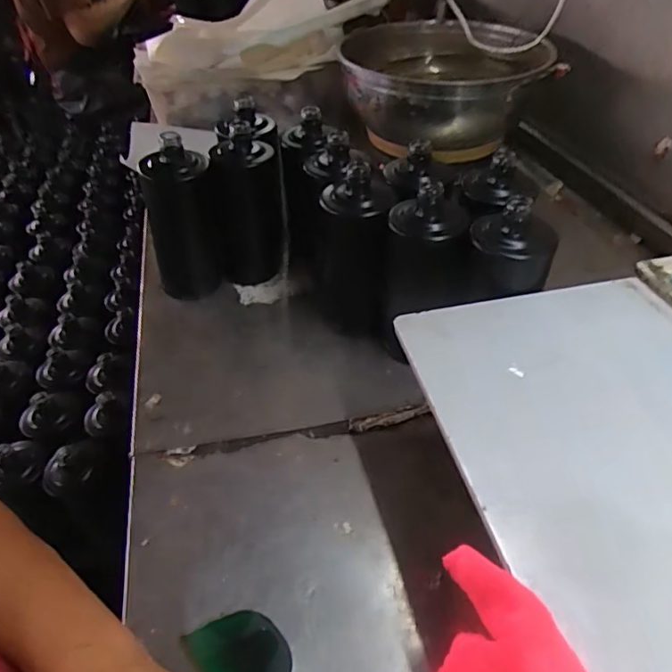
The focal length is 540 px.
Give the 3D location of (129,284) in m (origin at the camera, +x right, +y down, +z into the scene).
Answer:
(-0.352, -0.088, 0.917)

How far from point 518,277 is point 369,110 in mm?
442

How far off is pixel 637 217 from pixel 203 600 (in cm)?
76.4

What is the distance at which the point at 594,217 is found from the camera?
85.5cm

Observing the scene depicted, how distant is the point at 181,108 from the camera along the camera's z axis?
39.49 inches

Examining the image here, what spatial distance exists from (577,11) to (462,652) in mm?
841

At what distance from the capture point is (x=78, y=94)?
5.937ft

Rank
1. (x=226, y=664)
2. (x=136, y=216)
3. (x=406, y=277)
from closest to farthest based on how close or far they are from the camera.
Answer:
(x=226, y=664) < (x=406, y=277) < (x=136, y=216)

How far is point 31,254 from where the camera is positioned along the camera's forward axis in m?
1.080

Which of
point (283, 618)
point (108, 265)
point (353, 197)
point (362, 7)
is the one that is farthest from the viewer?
point (108, 265)

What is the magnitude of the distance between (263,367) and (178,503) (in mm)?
185

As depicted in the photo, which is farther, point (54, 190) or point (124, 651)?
point (54, 190)

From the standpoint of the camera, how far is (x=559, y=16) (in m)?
0.765

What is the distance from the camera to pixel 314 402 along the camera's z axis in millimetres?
564

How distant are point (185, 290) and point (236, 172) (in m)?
0.178

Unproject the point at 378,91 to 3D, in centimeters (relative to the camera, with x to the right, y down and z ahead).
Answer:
(6.0, -34.7, 76.2)

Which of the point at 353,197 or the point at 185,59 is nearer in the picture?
the point at 353,197

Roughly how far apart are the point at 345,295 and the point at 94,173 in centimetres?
95.4

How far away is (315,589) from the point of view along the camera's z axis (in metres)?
0.416

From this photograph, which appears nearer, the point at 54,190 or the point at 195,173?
the point at 195,173

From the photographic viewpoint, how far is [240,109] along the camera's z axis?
0.690 m

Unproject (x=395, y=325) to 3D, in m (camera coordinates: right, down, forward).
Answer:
(0.052, -0.009, 0.468)

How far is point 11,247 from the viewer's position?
1099mm
